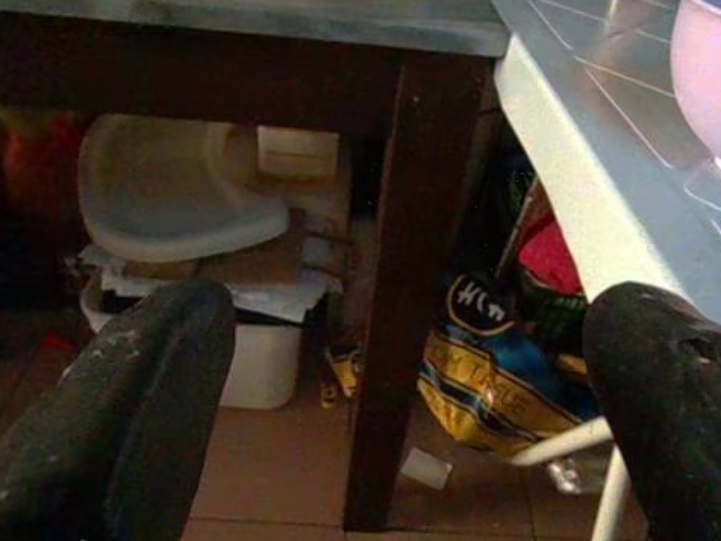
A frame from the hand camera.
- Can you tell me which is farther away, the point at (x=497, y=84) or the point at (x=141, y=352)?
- the point at (x=497, y=84)
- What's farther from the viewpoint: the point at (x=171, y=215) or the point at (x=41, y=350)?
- the point at (x=41, y=350)
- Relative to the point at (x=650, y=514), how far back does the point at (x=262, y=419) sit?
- 884 millimeters
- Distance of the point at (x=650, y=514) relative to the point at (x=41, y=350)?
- 1107 millimeters
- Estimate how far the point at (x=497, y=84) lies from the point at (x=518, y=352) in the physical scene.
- 489 millimeters
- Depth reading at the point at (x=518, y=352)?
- 825 millimeters
